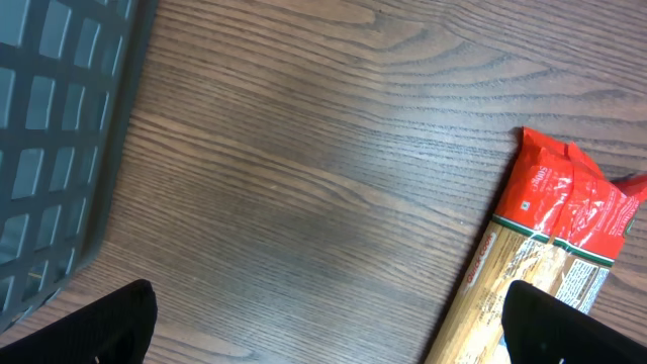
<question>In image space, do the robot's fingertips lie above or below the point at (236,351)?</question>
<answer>above</answer>
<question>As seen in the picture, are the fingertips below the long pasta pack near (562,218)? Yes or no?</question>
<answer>yes</answer>
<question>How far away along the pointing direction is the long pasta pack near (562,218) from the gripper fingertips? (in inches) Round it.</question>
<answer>about 4 inches</answer>
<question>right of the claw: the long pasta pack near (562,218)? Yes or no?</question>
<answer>yes</answer>
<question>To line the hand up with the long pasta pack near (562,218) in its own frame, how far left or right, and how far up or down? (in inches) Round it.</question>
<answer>right by 6 inches / down by 2 inches</answer>
